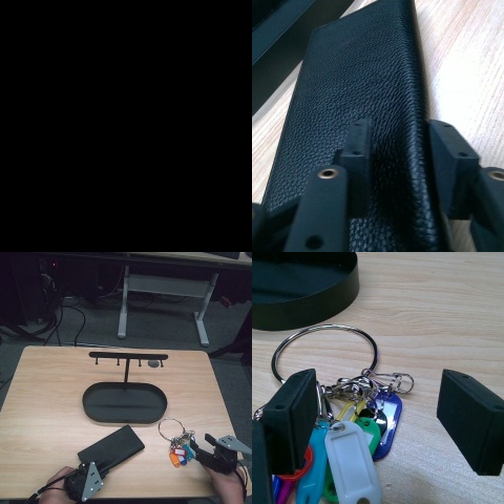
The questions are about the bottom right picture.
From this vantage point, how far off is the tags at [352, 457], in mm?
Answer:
116 mm
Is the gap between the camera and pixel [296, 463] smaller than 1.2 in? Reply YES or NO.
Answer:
NO
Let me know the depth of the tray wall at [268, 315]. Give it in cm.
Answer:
20.0 cm
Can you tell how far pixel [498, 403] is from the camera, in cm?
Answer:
7.6 cm
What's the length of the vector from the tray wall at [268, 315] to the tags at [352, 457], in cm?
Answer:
15.5 cm
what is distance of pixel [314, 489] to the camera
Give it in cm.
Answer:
10.6 cm
